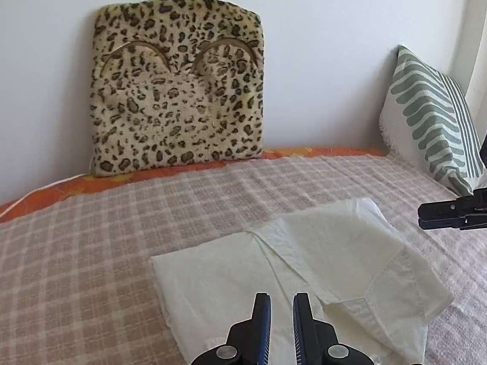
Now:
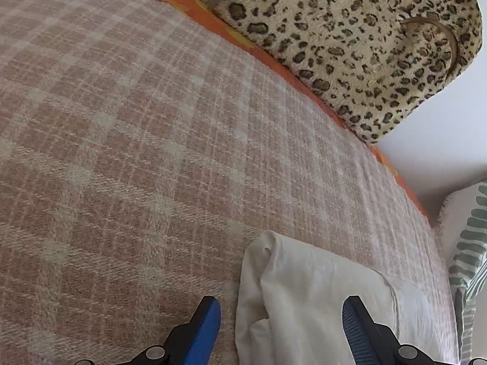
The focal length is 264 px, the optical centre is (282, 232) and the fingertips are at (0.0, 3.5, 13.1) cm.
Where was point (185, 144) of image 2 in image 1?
[111, 257]
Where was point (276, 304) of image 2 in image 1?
[167, 292]
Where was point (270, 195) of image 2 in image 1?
[167, 247]
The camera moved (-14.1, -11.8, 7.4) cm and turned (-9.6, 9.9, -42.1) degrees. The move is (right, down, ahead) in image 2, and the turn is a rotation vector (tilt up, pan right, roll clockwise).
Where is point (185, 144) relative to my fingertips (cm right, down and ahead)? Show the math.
Same point in image 1: (111, 257)
Lens distortion: too large to triangulate
Depth by eye: about 15.3 cm
Right of the camera: about -6.2 cm
Down from the camera: about -5.6 cm
From the fingertips = (right, down, depth) - fingertips = (-6.2, -5.6, 15.3) - (0.0, 3.5, 13.1) = (-6.2, -9.1, 2.2) cm
Between the fingers? no
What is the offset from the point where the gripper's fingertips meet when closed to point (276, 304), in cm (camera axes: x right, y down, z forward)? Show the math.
Same point in image 1: (167, 292)
Lens distortion: large, but it has little effect on this depth
Corrected for the turn = (167, 292) rotated by (9.6, -9.9, 42.1) degrees = (115, 135)
Disparity in y = 135 - 304 = -169 px
Pixels from centre = 135 - 232 = -97 px
Depth = (focal length * move down - pixels from centre * move ahead) / disparity = (264 * (-11.8) - (-97) * 7.4) / (-169) = (-3115.2 - (-717.8)) / (-169) = -2397.4 / (-169) = 14.2 cm
Right of the camera = (x - centre x) * depth / focal length = (276 - 282) * 14.2 / 264 = -0.3 cm
Down from the camera = (y - centre y) * depth / focal length = (304 - 232) * 14.2 / 264 = 3.9 cm
From the fingertips = (right, down, depth) - fingertips = (-0.3, 3.9, 14.2) - (0.0, 3.5, 13.1) = (-0.3, 0.4, 1.1) cm
Between the fingers? maybe
